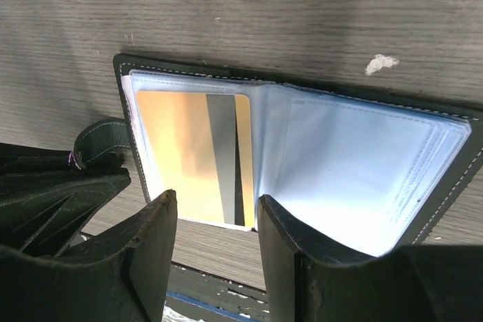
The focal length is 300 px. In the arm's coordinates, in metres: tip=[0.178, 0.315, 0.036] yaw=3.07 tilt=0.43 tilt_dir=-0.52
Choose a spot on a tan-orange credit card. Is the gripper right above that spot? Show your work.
Tan-orange credit card: at (180, 151)
Where the gripper would land: (224, 185)
Error right in the image ≈ -0.025 m
Error up in the image ≈ 0.015 m
Image right, in the arm's axes = (cos(yaw), sin(yaw)) = (cos(3.07), sin(3.07)) = (-0.997, 0.072)
Image up, in the arm's axes = (-sin(yaw), cos(yaw)) = (-0.072, -0.997)
Move = error right × image right + error up × image up = -0.025 × (-0.997, 0.072) + 0.015 × (-0.072, -0.997) = (0.024, -0.017) m
Goal = tip + move = (0.178, 0.315) + (0.024, -0.017) = (0.202, 0.298) m
Length of the move = √(0.024² + (-0.017)²) = 0.029 m
Lined up (within 0.02 m)? 0.029 ≥ 0.02, so no
